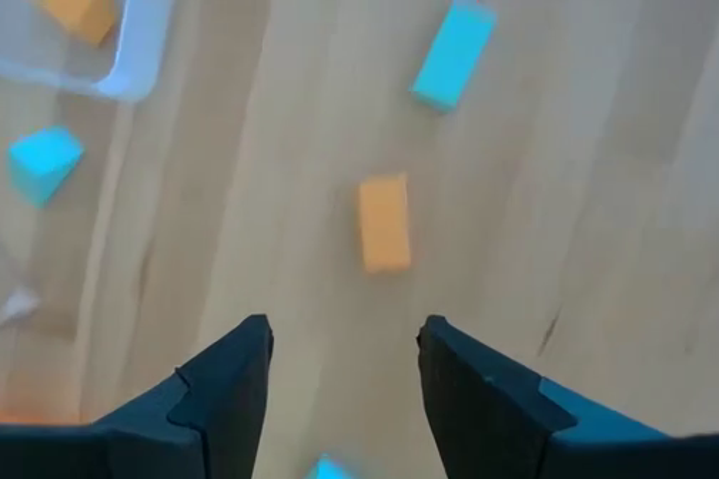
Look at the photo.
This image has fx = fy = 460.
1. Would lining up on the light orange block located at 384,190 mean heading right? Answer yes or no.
yes
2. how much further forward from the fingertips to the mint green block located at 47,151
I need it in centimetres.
24.0 cm or so.
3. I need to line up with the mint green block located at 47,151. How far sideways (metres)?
About 0.193 m to the left, I think.
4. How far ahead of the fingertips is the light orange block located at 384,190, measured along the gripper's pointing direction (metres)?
About 0.213 m along the axis.
